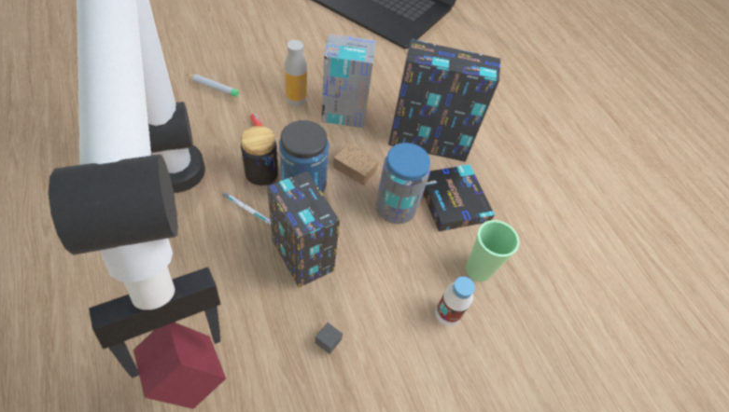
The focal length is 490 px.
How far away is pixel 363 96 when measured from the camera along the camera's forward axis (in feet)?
3.10

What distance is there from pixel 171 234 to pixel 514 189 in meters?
0.71

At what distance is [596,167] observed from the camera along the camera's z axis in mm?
1019

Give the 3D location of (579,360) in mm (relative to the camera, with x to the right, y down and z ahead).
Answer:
(342, 246, 772)

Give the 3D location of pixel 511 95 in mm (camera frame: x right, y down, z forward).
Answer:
(341, -255, 1123)

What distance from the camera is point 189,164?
87.3 cm

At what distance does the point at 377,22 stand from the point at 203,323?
0.83 m

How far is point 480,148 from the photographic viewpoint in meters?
1.02

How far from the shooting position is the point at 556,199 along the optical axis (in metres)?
0.96

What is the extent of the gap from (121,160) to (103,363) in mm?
415

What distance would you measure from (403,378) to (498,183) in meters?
0.44

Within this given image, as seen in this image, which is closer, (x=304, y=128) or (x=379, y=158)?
(x=304, y=128)

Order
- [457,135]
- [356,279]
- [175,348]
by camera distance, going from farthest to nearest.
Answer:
[457,135]
[356,279]
[175,348]

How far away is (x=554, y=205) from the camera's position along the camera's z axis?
0.95m

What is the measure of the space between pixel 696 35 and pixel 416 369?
1.27m

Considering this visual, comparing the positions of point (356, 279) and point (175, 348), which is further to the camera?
point (356, 279)

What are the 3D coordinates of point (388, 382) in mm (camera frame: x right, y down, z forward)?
(36, 262, 723)

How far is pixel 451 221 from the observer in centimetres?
87.0

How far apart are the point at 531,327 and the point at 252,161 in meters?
0.54

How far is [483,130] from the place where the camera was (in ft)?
3.44

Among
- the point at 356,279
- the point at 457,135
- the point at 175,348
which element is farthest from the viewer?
the point at 457,135

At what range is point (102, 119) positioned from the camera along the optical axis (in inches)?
17.28
